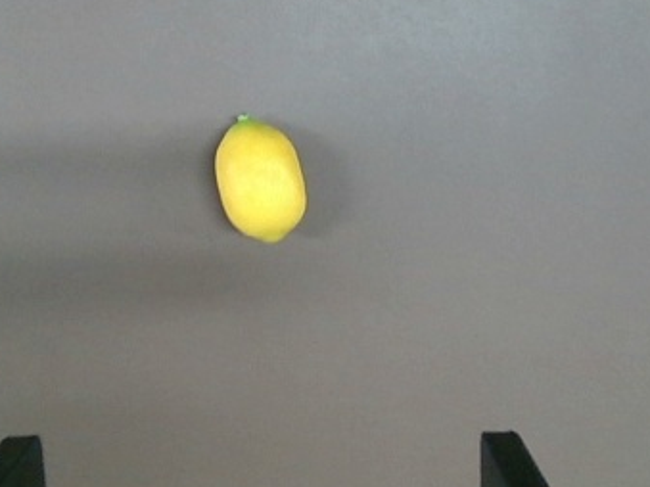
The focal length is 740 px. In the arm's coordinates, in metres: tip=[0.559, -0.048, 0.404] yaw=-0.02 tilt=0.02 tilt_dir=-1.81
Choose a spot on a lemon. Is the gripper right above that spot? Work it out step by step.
Lemon: at (259, 175)
Going straight down, the gripper lands at: (295, 190)
Offset right in the image ≈ -0.024 m
Offset up in the image ≈ 0.012 m
Image right, in the arm's axes = (cos(yaw), sin(yaw)) = (cos(-0.02), sin(-0.02)) = (1.000, -0.020)
Image up, in the arm's axes = (-sin(yaw), cos(yaw)) = (0.020, 1.000)
Move = offset right × image right + offset up × image up = -0.024 × (1.000, -0.020) + 0.012 × (0.020, 1.000) = (-0.024, 0.012) m
New position = tip + move = (0.559, -0.048) + (-0.024, 0.012) = (0.535, -0.036) m
Distance to move = √((-0.024)² + 0.012²) = 0.027 m
Lined up (within 0.02 m)? 0.027 ≥ 0.02, so no
